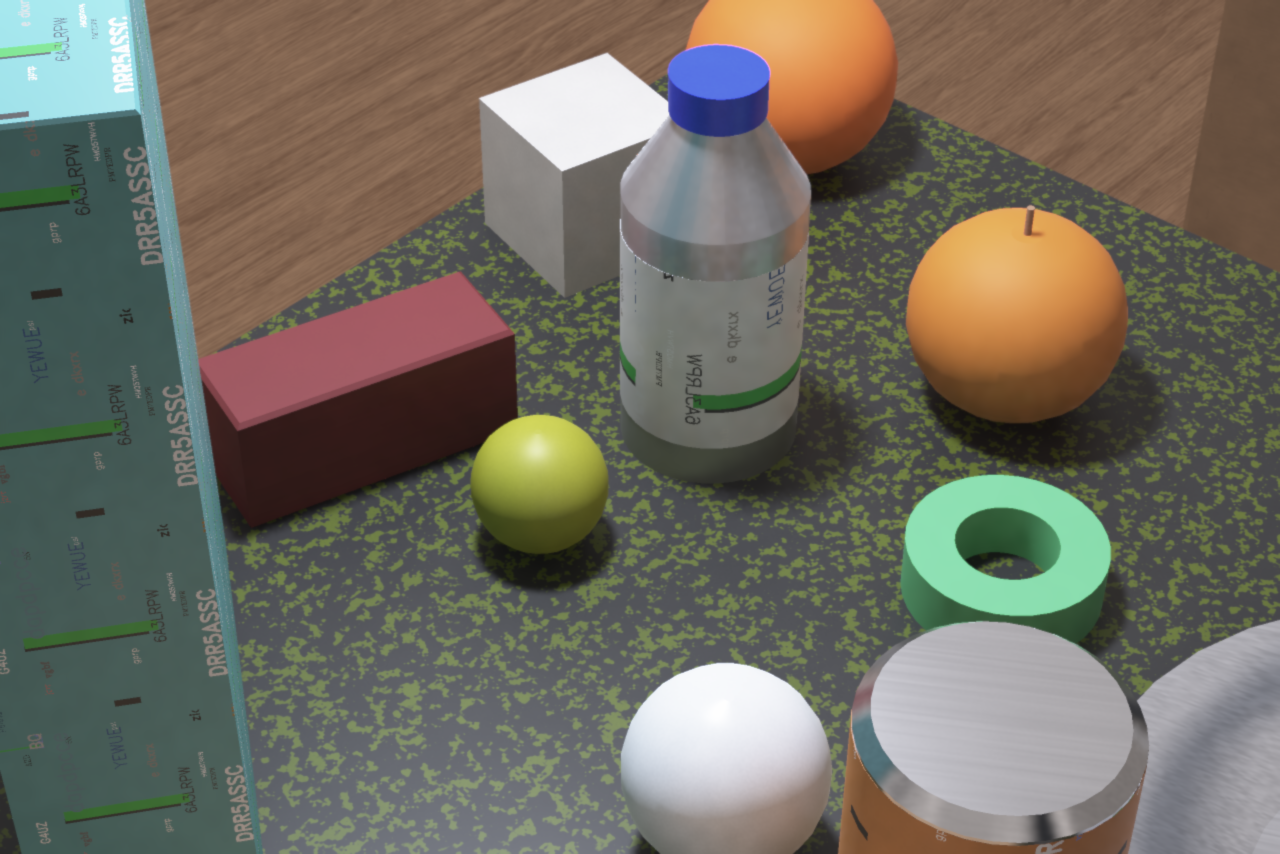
1. gripper aperture needed for the bottle?
57 mm wide.
2. What's the physical length of the bottle?
I'd say 143 mm.
3. Say the depth of the bottle.
The depth is 713 mm.
